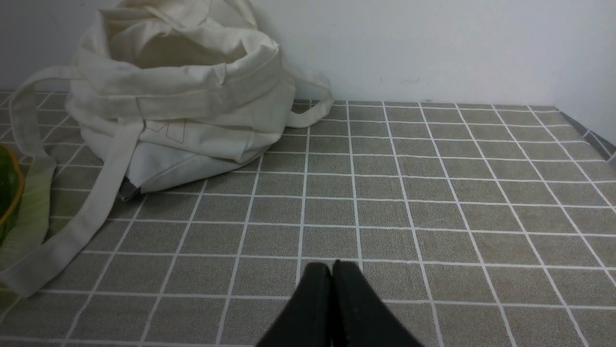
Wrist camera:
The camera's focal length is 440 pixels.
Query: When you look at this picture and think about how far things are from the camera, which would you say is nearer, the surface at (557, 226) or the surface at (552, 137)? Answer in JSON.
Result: {"result": "surface at (557, 226)"}
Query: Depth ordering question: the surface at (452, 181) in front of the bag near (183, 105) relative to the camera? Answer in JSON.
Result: {"result": false}
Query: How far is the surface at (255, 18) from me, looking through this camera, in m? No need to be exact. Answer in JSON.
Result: {"result_m": 0.53}
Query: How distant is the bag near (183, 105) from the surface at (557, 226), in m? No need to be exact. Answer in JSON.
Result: {"result_m": 0.36}
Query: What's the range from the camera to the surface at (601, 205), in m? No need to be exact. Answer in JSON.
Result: {"result_m": 0.44}
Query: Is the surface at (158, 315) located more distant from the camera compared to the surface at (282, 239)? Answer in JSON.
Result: {"result": false}
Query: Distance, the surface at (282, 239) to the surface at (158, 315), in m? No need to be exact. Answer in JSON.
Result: {"result_m": 0.11}
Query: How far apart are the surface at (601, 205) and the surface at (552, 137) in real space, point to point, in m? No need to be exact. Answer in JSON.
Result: {"result_m": 0.13}
